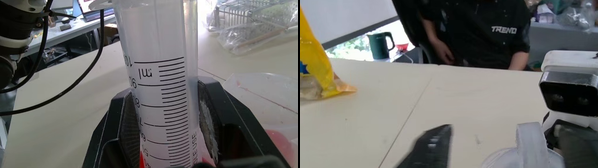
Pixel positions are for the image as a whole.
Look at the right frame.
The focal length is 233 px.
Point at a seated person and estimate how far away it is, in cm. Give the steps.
Location: (478, 17)
Opposite edges: (421, 20), (530, 22)
Apparent span = √((530 − 421)² + (22 − 20)²) = 109 px
True span ≈ 47.9 cm
Depth = focal length × true span / apparent span = 233 × 47.9 / 109 = 102.4 cm
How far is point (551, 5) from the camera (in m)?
1.450
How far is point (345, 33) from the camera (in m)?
1.045
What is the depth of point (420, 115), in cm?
46.9
